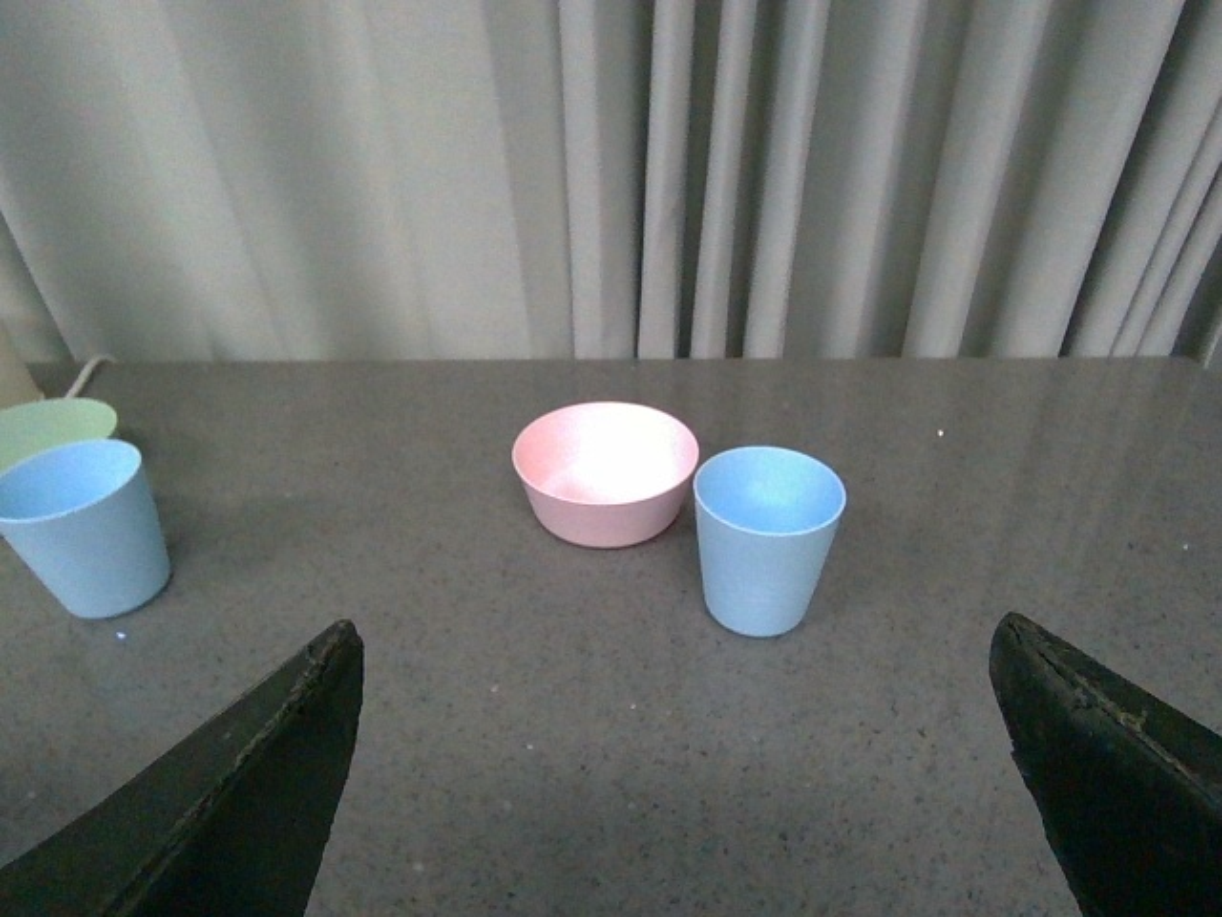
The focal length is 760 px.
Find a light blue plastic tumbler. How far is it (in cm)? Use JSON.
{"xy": [79, 511], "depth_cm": 38.7}
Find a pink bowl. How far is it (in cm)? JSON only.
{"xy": [604, 467], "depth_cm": 54.2}
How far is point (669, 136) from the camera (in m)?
0.577
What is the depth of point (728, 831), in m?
0.322
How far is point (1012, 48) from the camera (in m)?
0.546
